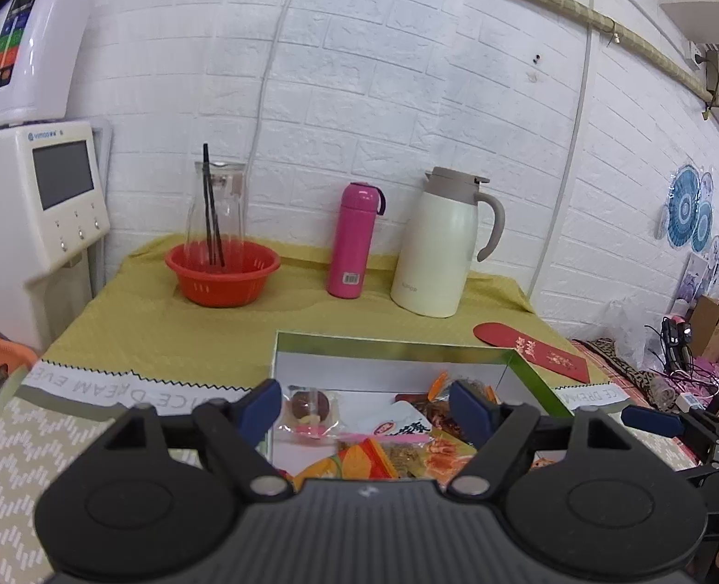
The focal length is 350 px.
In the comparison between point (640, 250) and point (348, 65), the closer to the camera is point (348, 65).
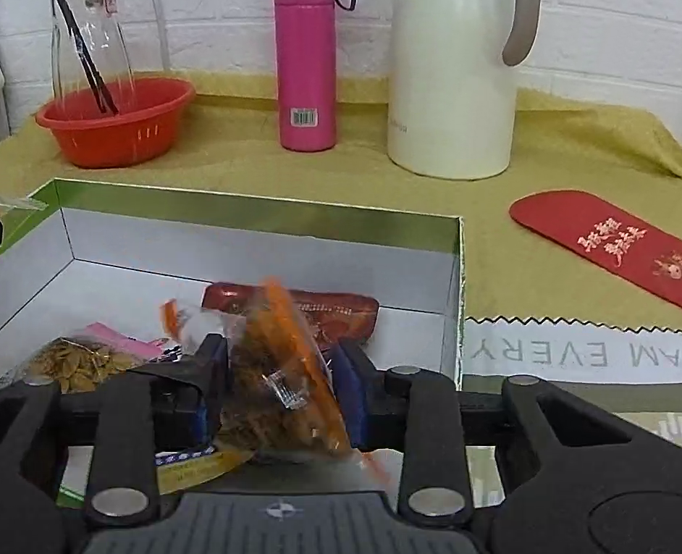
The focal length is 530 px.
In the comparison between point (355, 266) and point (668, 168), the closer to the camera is point (355, 266).
